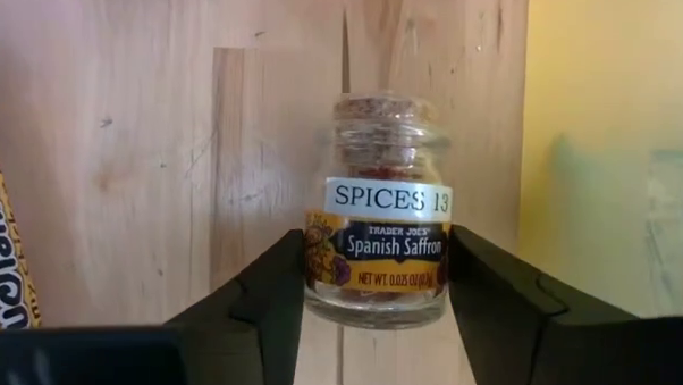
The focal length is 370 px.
Give an estimate of the distance between pixel (438, 24) and pixel (489, 339). (Unit: mm) Return JSON.
Answer:
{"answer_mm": 102}
Camera-to-pixel (557, 294) range in mm? Return JSON.
Answer:
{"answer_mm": 69}
Tell me the distance from the viewpoint to pixel (522, 164). (Unit: mm) Return JSON.
Answer:
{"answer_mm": 131}
camera to pixel (504, 311) distance pls
(Unit: mm) Return JSON.
Answer:
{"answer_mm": 80}
